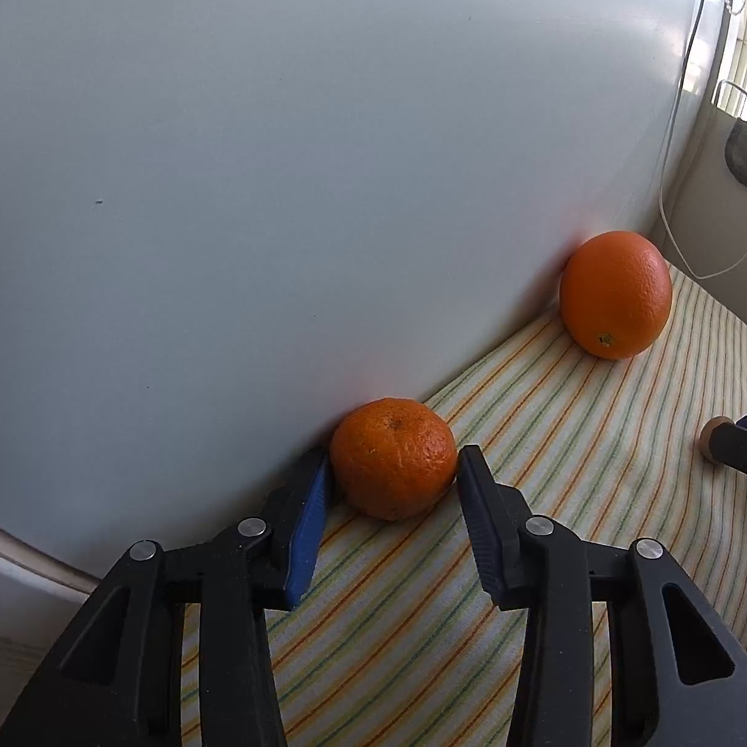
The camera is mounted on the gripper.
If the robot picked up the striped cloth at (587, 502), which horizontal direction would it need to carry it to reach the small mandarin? left
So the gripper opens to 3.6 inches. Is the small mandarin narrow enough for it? yes
